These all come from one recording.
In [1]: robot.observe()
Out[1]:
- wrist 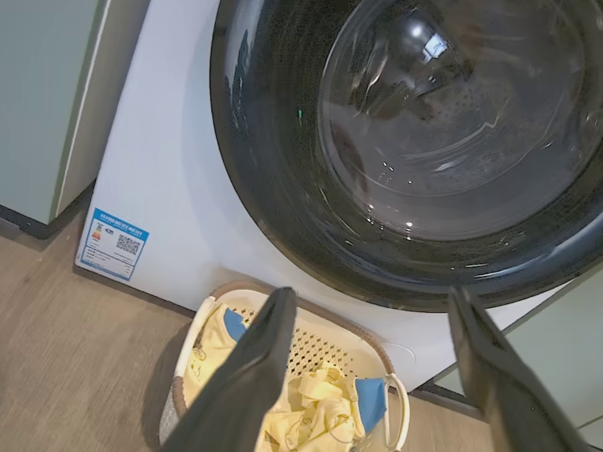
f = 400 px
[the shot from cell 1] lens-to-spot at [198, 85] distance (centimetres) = 41.5
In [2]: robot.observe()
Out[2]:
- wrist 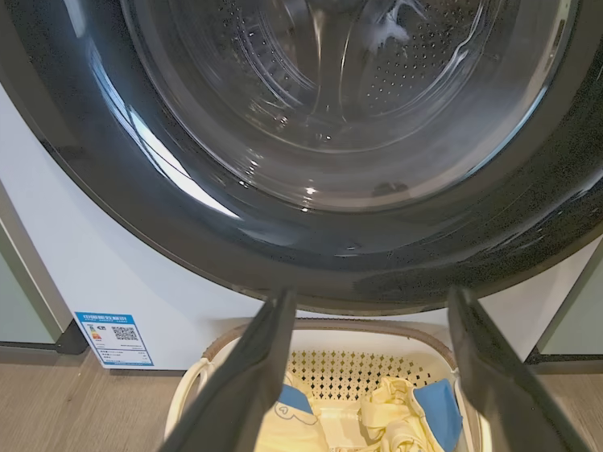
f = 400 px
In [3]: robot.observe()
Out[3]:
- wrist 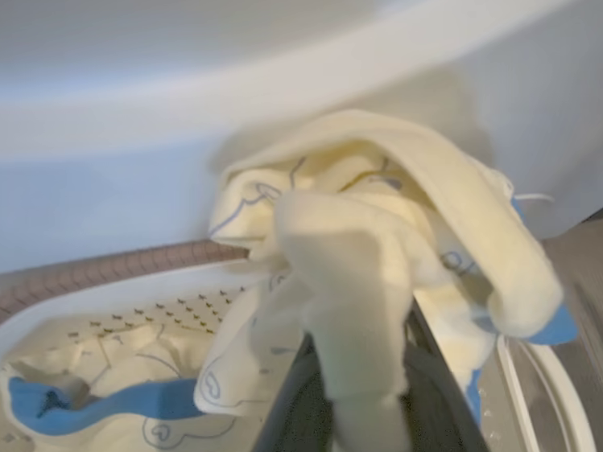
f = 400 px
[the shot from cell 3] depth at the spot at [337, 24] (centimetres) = 11.6
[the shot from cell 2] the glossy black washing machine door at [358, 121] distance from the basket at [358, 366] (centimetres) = 32.2
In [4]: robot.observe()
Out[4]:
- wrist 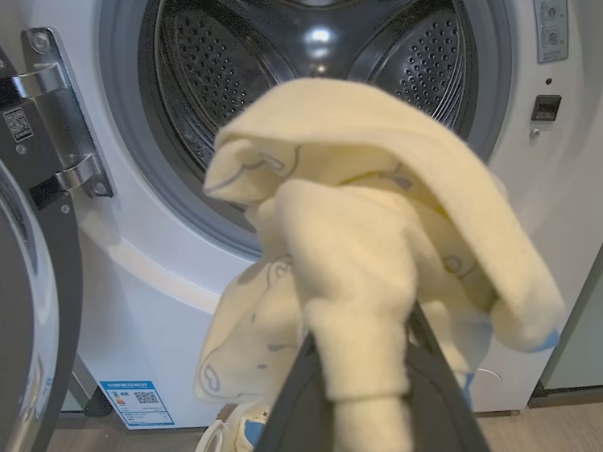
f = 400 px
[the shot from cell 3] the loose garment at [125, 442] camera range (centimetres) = 24.1
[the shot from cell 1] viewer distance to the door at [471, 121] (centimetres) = 40.7
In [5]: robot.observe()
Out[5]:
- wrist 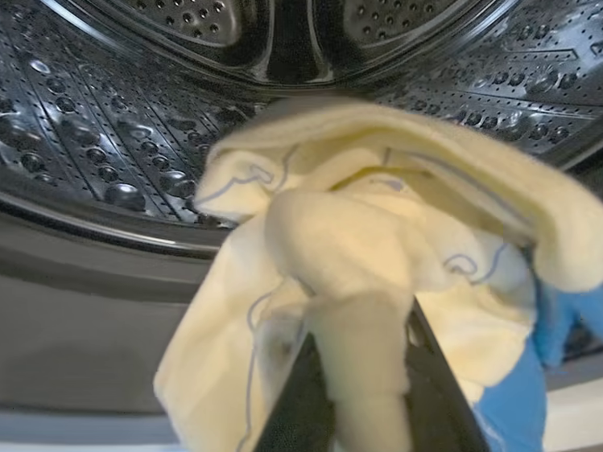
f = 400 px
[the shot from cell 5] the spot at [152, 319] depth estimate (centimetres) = 18.3
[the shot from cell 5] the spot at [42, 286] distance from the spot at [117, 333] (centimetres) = 3.4
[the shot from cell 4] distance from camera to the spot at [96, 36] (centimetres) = 31.9
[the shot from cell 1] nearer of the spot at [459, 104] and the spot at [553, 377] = spot at [459, 104]
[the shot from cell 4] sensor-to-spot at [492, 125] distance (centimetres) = 32.3
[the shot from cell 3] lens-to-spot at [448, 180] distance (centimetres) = 8.3
